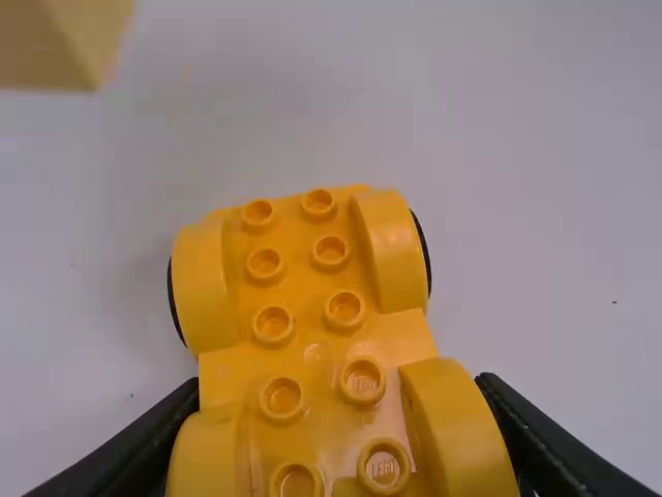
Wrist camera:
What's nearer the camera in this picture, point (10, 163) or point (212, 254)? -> point (212, 254)
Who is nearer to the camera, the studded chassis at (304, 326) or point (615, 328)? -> the studded chassis at (304, 326)
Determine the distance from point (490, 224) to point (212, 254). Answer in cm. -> 9 cm
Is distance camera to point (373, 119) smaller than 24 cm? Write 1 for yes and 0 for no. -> 1
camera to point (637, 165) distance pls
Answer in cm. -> 15 cm
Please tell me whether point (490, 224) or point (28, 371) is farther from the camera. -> point (490, 224)
